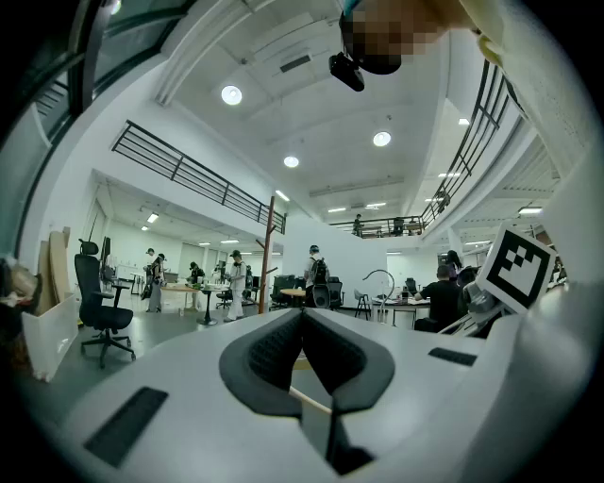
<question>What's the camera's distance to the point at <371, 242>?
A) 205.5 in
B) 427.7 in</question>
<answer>A)</answer>
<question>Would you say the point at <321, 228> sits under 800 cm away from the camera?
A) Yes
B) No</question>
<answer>A)</answer>
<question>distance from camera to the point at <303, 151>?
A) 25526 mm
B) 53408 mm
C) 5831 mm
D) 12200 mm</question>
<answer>C)</answer>
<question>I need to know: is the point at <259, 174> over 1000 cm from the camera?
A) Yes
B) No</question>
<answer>B)</answer>
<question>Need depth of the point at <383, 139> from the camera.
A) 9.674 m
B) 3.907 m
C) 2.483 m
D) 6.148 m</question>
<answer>B)</answer>
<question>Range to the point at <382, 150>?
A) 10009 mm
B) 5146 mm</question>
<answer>B)</answer>
